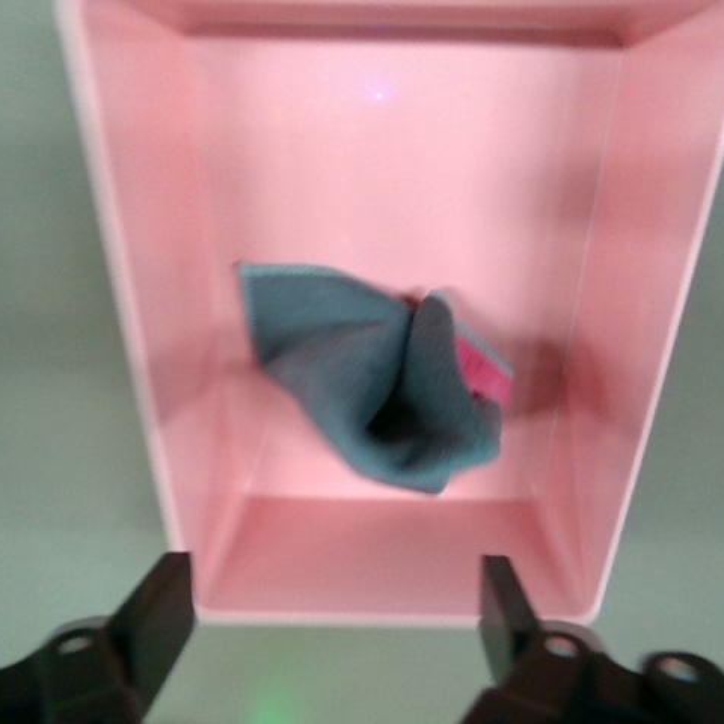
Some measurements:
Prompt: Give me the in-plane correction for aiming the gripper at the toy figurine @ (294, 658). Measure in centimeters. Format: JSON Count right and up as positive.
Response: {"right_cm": null, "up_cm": null}

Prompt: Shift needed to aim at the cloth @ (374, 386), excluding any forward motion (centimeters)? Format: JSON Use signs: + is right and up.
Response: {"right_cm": 0.9, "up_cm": 2.9}

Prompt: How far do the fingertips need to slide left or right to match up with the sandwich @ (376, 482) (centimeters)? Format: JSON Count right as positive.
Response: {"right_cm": null}

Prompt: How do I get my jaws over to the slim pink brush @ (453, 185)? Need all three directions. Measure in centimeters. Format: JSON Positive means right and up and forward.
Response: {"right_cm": null, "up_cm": null, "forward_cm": null}

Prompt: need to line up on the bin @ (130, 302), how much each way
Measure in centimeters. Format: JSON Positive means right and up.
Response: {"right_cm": -9.8, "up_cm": 7.6}

